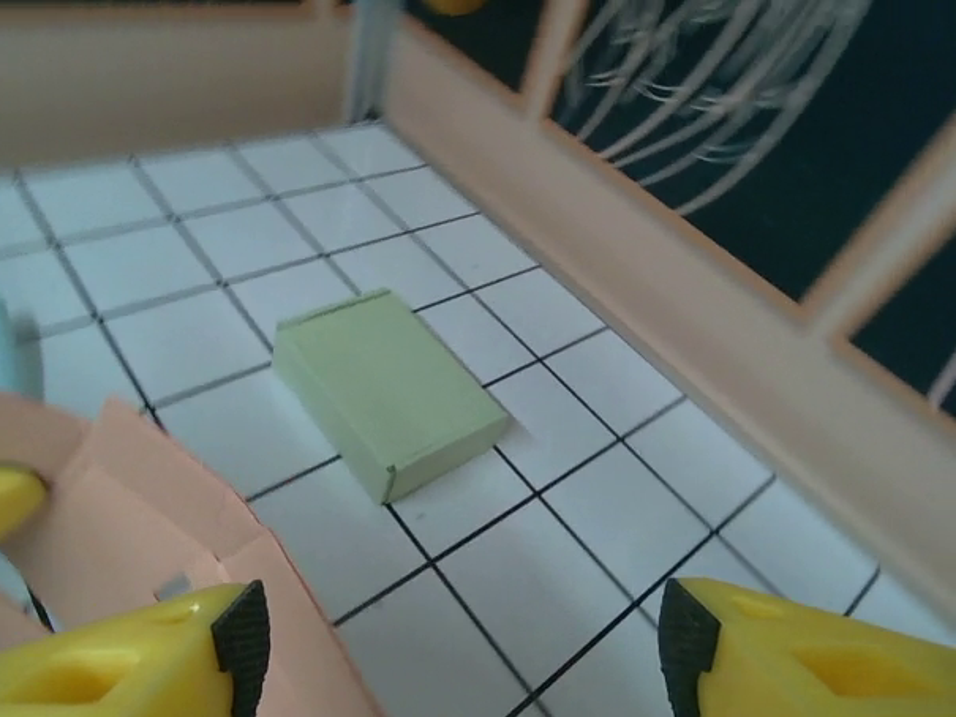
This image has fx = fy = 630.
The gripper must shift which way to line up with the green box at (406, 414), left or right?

Left

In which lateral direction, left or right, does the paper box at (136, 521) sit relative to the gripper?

Left

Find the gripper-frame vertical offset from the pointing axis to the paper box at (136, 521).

42 mm down

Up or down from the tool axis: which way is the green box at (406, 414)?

Down

